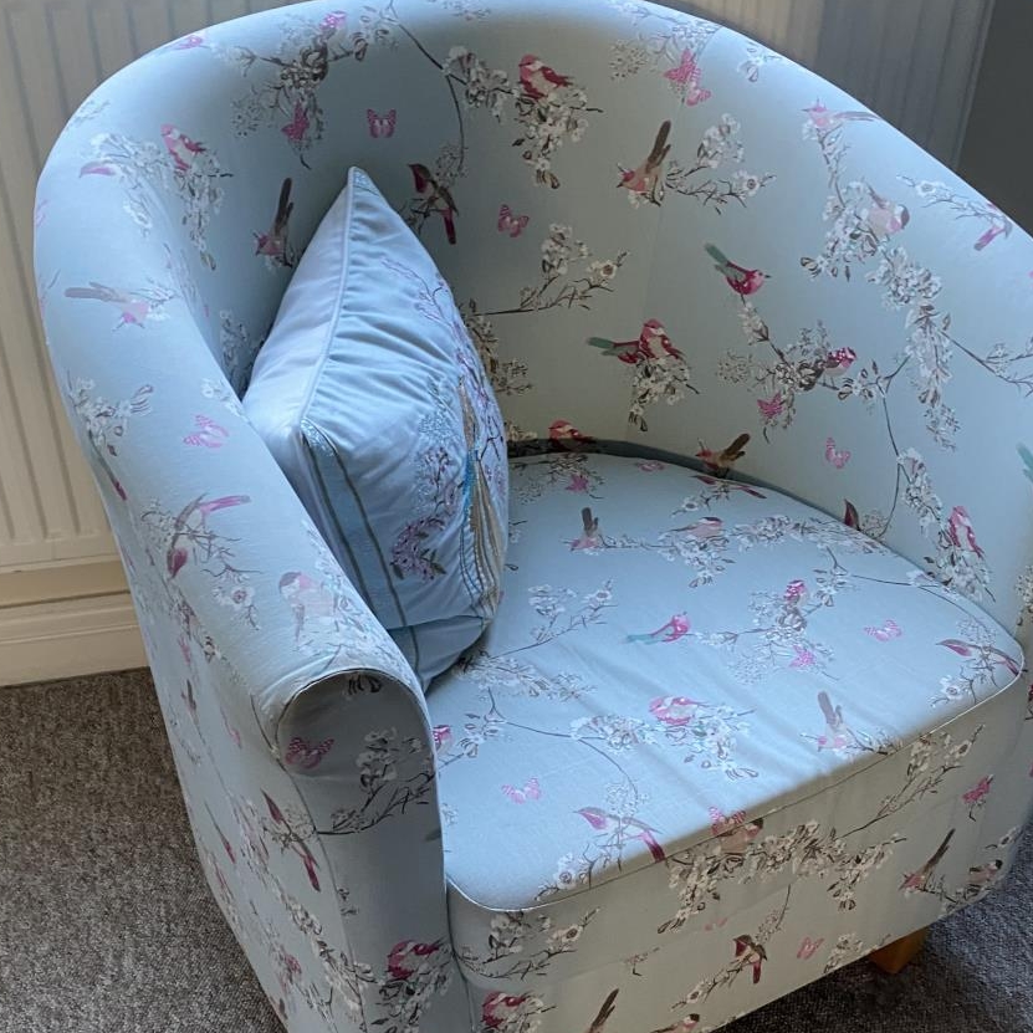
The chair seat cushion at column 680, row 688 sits 1691 mm from the camera.
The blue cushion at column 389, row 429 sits 1593 mm from the camera.
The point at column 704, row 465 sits 1983 mm from the camera.
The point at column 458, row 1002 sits 1599 mm from the camera.
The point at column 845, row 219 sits 1778 mm from the camera.
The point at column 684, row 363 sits 1954 mm from the camera.
